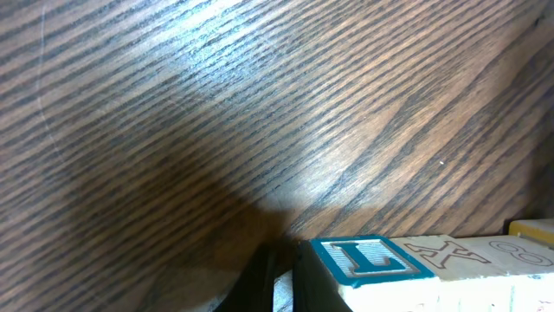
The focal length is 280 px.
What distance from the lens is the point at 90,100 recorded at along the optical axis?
7.8cm

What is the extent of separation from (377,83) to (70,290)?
11.8cm

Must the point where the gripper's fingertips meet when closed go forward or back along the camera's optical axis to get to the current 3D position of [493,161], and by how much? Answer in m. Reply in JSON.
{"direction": "forward", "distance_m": 0.019}

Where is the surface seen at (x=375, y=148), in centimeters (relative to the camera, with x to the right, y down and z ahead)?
(3.5, -0.3, 10.1)

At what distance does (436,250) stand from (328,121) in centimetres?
5.8

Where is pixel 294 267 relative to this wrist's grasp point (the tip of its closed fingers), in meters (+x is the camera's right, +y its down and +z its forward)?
(0.007, 0.004, 0.000)

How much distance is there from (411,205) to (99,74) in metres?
0.114

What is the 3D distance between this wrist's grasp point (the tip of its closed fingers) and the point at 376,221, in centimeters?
4.0

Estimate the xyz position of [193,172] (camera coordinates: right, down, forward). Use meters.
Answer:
(-0.026, 0.005, 0.088)

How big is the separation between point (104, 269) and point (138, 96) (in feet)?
0.175

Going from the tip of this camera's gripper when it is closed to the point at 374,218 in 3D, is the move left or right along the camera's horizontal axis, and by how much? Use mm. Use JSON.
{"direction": "right", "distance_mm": 37}

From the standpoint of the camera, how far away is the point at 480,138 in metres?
0.111

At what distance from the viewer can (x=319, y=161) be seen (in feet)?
0.317

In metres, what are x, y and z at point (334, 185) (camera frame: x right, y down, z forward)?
(0.020, 0.010, 0.099)

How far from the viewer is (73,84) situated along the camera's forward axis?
7.7 centimetres

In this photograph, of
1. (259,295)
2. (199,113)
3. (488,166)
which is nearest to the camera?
(259,295)

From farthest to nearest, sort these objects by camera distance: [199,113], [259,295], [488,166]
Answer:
1. [488,166]
2. [199,113]
3. [259,295]

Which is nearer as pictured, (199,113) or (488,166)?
(199,113)

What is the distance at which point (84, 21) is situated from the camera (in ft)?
0.248

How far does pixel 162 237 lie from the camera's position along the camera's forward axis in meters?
0.088

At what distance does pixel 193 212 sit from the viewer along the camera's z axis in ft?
0.293

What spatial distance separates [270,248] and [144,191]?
0.045 meters

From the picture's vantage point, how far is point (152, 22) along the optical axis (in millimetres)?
80

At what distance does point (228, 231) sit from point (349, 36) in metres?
0.076

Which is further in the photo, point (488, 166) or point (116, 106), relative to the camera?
point (488, 166)

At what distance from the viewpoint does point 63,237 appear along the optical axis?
0.081 meters
